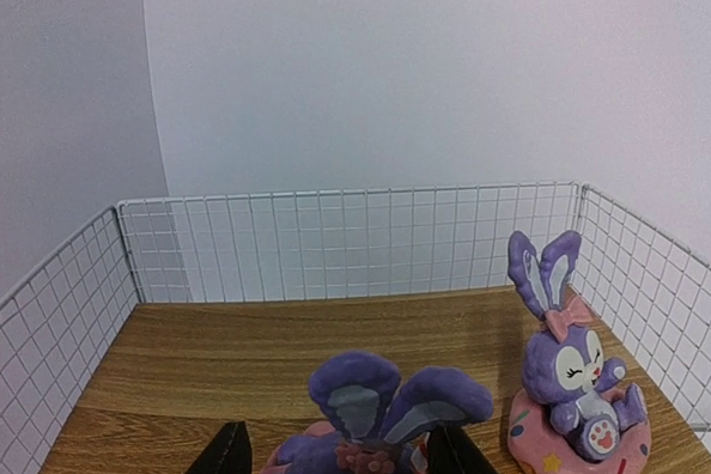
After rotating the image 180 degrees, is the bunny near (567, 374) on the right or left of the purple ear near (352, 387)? Left
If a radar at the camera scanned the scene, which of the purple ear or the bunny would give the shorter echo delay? The purple ear
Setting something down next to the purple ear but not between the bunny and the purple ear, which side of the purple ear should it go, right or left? Left
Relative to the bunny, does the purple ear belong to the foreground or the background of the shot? The foreground
